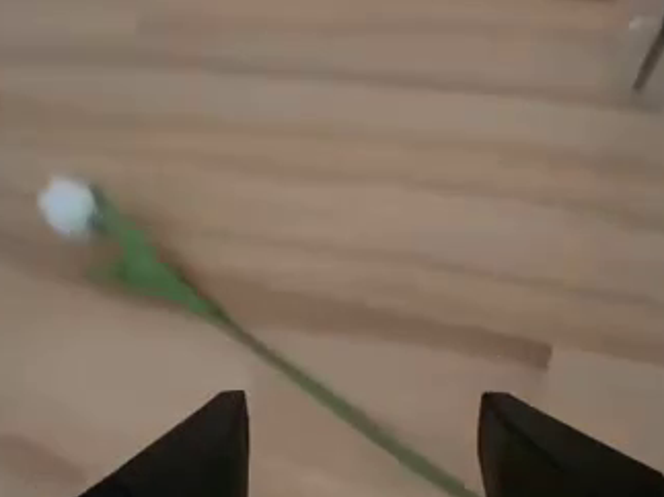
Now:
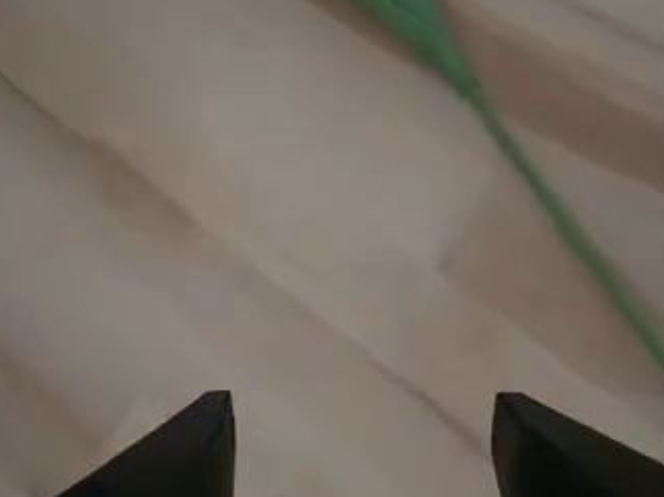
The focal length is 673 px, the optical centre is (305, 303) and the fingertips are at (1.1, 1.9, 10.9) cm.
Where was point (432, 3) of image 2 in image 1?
[169, 270]
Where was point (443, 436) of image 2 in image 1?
out of view
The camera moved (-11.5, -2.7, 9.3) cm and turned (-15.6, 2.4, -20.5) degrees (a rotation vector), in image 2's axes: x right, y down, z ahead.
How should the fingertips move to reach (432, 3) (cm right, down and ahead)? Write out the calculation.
In image 1: (169, 270)
Lens distortion: small
Without the rotation = (169, 270) rotated by (15.6, -2.4, 20.5) degrees = (186, 26)
Shift in x = 186 - 432 = -246 px
Pixels from centre = 186 - 305 = -119 px
Depth = (focal length · move right - pixels from centre · move ahead) / shift = (673 · (-11.5) - (-119) · 9.3) / (-246) = (-7739.5 - (-1106.7)) / (-246) = -6632.8 / (-246) = 27.0 cm
Right of the camera = (x - centre x) · depth / focal length = (432 - 305) · 27.0 / 673 = 5.1 cm
Down from the camera = (y - centre y) · depth / focal length = (3 - 303) · 27.0 / 673 = -12.0 cm
Offset = (right, down, depth) - fingertips = (5.1, -12.0, 27.0) - (1.1, 1.9, 10.9) = (4.0, -13.9, 16.1) cm
Would the fingertips close on that exact spot? no
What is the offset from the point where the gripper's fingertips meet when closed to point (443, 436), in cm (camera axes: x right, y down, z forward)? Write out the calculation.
In image 1: out of view, so can't triangulate
Depth ≈ 29.0 cm
Right of the camera = (x - centre x) · depth / focal length = (443 - 305) · 29.0 / 673 = 5.9 cm
Down from the camera = (y - centre y) · depth / focal length = (436 - 303) · 29.0 / 673 = 5.7 cm
Offset = (right, down, depth) - fingertips = (5.9, 5.7, 29.0) - (1.1, 1.9, 10.9) = (4.8, 3.8, 18.1) cm
Would the fingertips close on that exact spot? no
